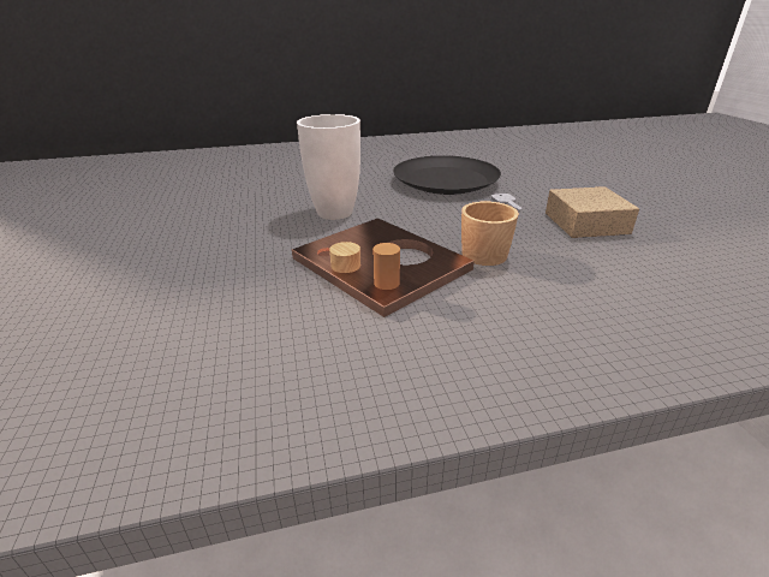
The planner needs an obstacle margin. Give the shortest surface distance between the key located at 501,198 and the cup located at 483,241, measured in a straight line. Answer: 0.097 meters
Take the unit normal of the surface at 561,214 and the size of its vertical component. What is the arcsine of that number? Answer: 0°
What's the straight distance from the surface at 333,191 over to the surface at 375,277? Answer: 0.157 meters
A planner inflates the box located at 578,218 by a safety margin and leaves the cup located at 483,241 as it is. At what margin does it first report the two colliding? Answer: 0.077 meters
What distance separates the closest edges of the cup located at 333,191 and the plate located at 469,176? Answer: 0.076 meters
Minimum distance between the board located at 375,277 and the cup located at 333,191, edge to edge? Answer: 0.038 meters
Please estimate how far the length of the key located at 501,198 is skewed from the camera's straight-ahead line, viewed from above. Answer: 16°
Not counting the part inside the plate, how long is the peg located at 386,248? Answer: 0.031 meters
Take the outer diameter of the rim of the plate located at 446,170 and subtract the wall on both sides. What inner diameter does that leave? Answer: 0.140 meters
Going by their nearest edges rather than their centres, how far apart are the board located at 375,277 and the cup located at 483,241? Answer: 0.008 meters
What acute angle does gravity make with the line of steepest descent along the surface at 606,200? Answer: 90°
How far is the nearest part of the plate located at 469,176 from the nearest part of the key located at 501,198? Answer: 0.013 meters
